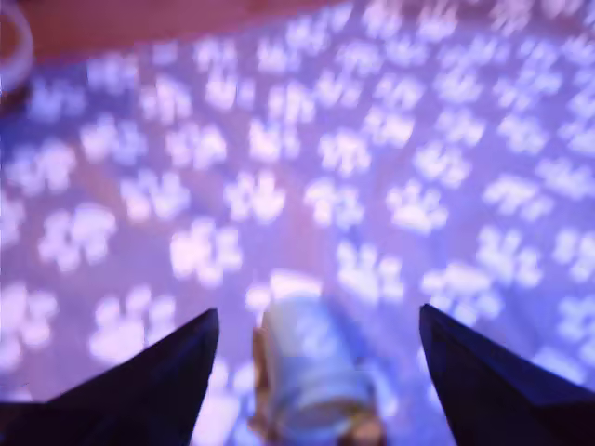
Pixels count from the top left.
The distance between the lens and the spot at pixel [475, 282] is 19 centimeters.
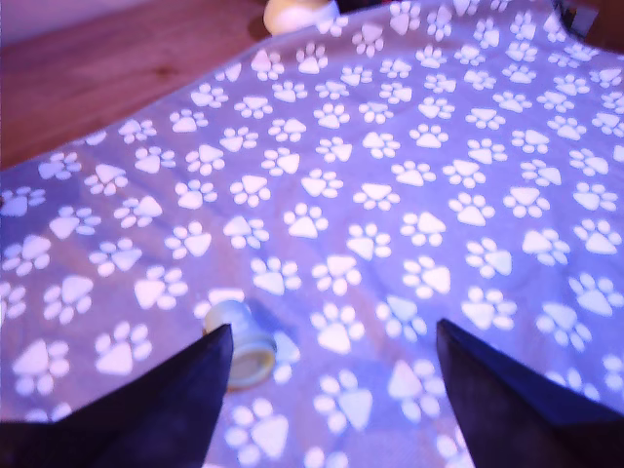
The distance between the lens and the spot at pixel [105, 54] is 47 centimeters.
